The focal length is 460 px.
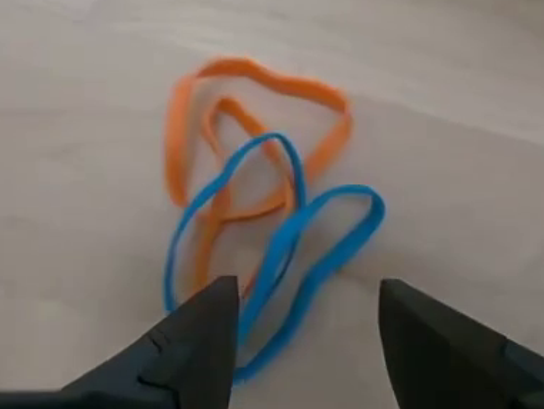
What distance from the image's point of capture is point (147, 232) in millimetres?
155

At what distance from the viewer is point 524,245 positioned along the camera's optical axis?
156 millimetres

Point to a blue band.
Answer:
[281, 243]

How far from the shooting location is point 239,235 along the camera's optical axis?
155 millimetres

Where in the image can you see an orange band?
[240,115]

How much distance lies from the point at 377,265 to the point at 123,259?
0.281 ft

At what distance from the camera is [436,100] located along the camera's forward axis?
157mm

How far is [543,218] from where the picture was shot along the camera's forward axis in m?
0.156

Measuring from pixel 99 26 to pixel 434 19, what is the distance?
11.4cm

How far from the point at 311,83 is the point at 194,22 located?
4.5 cm

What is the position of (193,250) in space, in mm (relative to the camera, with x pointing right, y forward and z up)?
(-27, 155, -16)

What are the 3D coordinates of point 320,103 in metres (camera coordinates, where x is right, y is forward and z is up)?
(0.016, 0.157, 0.034)

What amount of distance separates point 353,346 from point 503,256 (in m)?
0.059

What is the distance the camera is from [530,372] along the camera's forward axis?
0.064m

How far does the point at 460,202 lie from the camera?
6.14 inches

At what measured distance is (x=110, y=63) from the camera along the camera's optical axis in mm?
157
